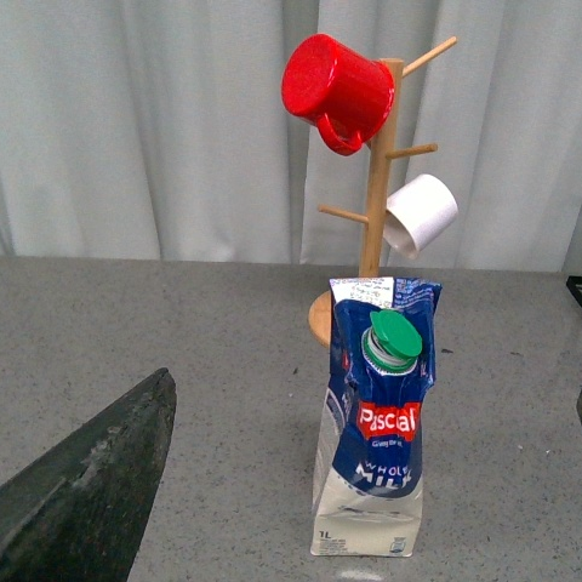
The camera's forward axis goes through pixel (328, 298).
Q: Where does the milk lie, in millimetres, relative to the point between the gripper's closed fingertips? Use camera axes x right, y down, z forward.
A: (14, 54, 151)
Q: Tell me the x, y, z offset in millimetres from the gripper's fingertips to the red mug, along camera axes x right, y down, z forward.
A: (-4, -181, 274)
